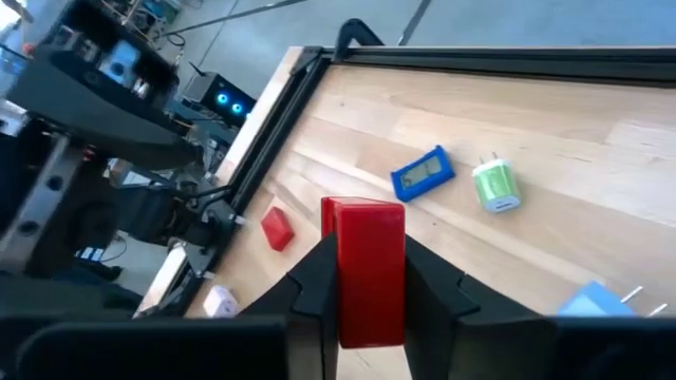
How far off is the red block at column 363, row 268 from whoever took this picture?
8.3 cm
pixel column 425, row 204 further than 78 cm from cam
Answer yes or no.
No
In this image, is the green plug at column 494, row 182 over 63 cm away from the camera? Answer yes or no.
No
